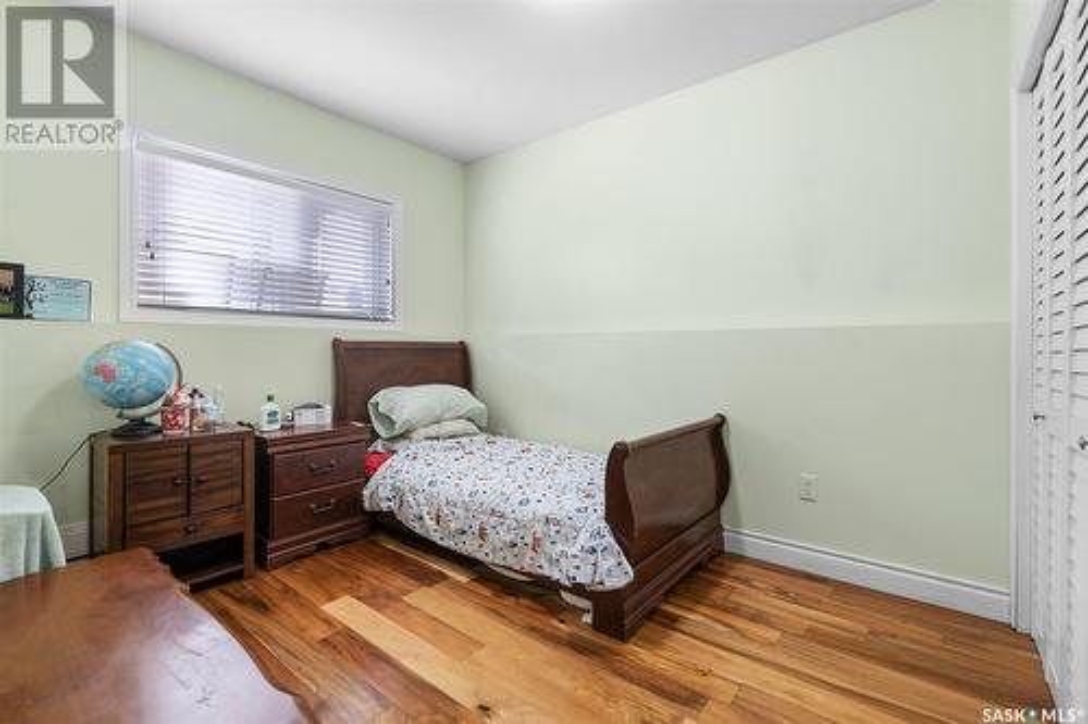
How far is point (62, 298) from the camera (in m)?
2.139
